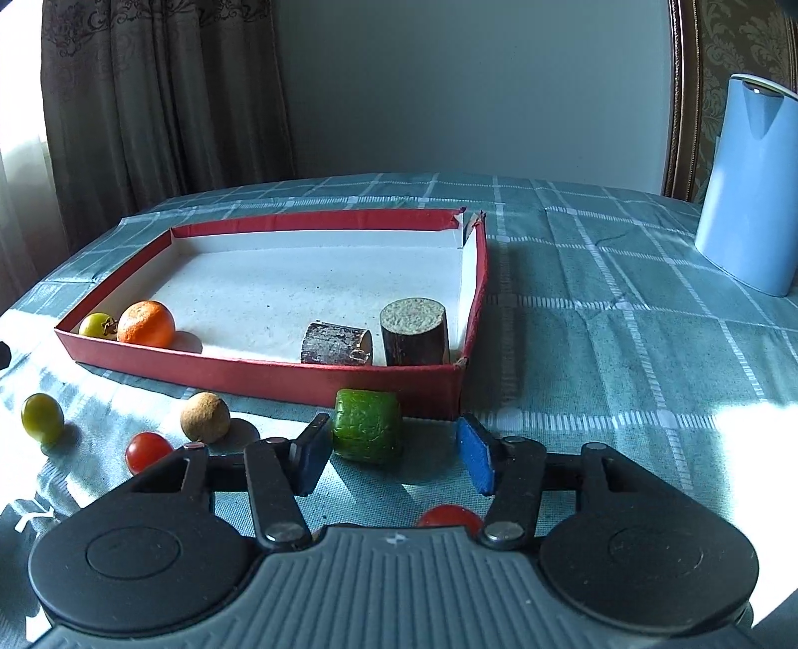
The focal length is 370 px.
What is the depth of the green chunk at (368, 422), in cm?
15.1
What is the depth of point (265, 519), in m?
0.060
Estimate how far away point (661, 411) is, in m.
0.156
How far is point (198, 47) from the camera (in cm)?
70.0
